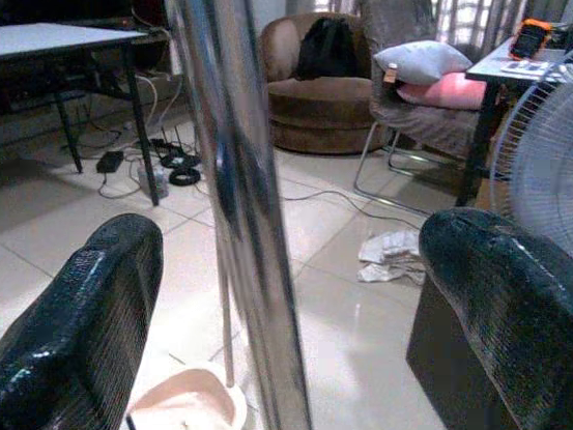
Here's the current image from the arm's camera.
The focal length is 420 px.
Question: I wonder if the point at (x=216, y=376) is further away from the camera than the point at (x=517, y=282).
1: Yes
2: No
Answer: 1

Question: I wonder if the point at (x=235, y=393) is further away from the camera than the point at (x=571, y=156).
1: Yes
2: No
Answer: 1

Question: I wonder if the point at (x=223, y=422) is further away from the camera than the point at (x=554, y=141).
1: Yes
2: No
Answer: 1

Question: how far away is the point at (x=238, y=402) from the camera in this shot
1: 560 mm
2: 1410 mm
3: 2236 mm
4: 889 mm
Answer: 4

